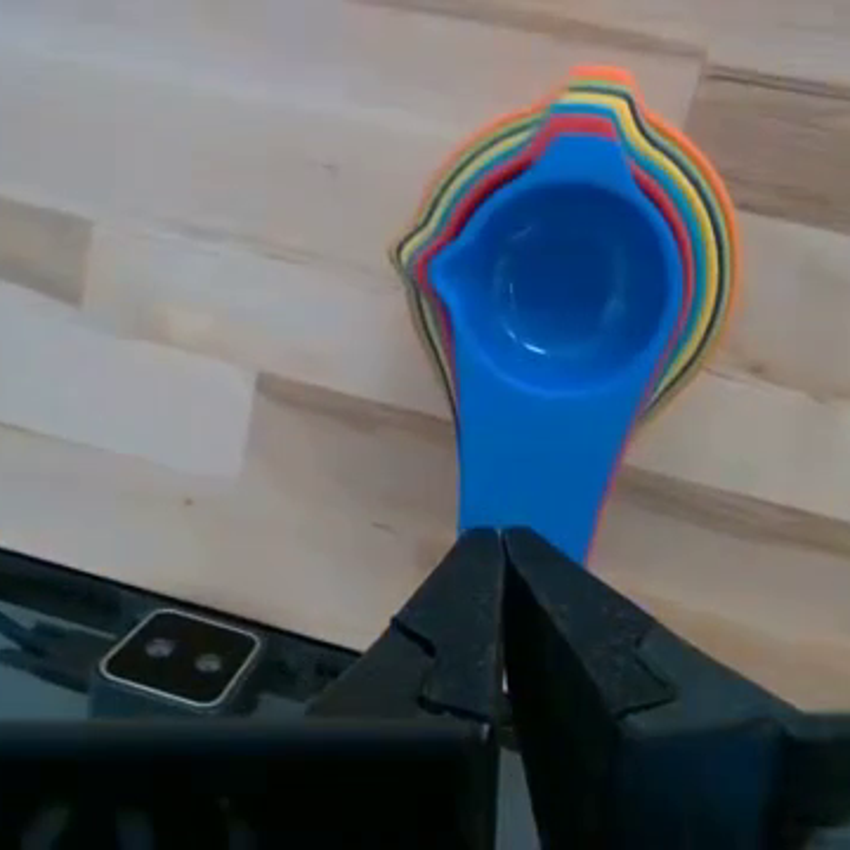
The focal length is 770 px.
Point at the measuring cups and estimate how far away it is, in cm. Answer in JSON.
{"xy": [572, 260], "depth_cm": 18.8}
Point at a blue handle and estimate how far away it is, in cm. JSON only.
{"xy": [525, 485], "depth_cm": 19.4}
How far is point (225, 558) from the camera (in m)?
0.290
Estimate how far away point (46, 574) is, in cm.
30.2
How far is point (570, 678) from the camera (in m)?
0.071
